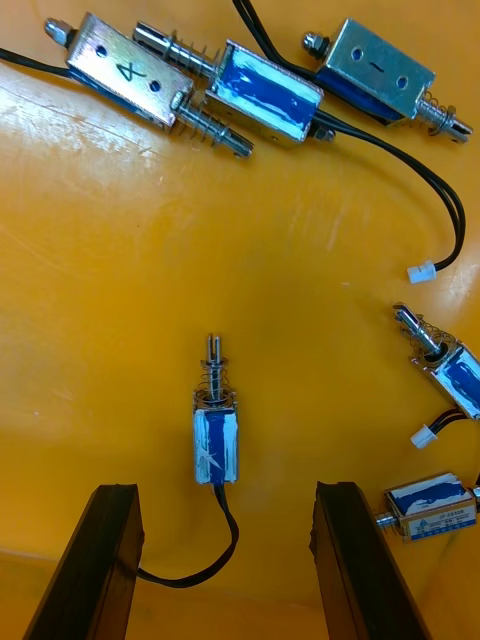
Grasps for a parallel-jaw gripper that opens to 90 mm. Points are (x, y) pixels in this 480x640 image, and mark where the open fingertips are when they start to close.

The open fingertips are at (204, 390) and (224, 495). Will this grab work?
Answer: No

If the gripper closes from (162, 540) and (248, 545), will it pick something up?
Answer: No

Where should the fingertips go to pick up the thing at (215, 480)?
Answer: [[162, 448], [265, 443]]

